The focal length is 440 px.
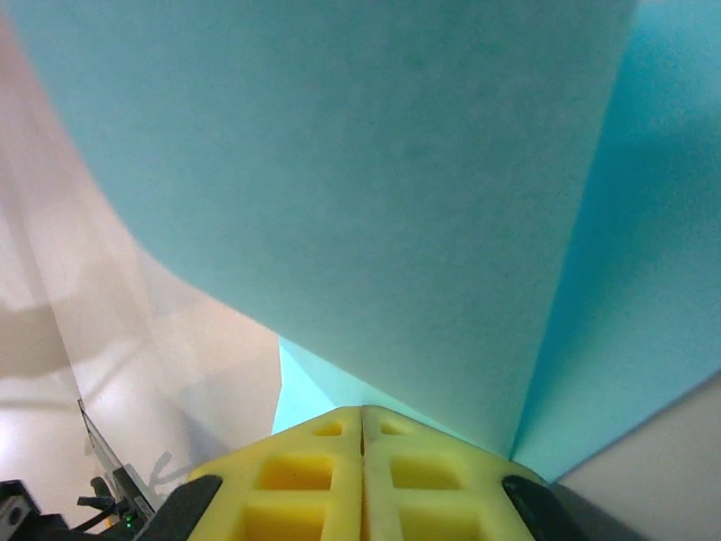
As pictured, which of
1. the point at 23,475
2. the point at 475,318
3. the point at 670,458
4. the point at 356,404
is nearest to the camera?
the point at 670,458

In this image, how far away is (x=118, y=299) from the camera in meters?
0.253

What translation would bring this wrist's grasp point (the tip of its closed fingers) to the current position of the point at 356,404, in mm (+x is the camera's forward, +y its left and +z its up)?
(8, 2, 3)

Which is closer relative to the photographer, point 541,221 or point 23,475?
point 541,221

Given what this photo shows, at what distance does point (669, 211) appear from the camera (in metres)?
0.050

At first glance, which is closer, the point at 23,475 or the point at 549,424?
the point at 549,424

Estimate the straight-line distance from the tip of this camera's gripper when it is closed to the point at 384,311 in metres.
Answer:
0.027

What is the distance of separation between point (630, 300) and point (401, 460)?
4.1 centimetres

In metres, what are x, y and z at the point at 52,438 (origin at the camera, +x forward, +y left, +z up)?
(0.598, 0.418, -0.230)

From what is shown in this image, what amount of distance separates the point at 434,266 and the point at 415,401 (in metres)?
0.031

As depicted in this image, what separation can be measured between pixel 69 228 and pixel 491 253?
339 millimetres

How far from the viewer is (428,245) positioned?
7.5 centimetres

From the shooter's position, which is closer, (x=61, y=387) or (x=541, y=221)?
(x=541, y=221)

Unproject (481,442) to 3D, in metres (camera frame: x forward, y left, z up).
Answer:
(0.082, -0.023, -0.032)

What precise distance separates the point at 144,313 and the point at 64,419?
525mm

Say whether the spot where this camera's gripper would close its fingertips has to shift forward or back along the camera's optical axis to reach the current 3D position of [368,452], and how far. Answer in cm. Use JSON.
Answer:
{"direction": "back", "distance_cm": 2.3}

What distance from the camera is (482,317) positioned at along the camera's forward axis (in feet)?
0.242

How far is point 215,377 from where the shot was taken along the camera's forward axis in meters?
0.163

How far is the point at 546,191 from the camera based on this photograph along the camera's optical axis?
2.42 inches

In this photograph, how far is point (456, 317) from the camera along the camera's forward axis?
0.077 metres

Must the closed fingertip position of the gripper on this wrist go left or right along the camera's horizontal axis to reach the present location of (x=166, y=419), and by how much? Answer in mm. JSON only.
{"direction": "left", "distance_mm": 109}

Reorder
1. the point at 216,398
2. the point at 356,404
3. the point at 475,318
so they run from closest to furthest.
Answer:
the point at 475,318 < the point at 356,404 < the point at 216,398

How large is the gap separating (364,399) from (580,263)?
58 mm

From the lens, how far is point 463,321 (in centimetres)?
7.6

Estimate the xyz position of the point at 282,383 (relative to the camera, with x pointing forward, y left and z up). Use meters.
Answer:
(0.124, 0.021, -0.032)

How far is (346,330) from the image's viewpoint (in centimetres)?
9.6
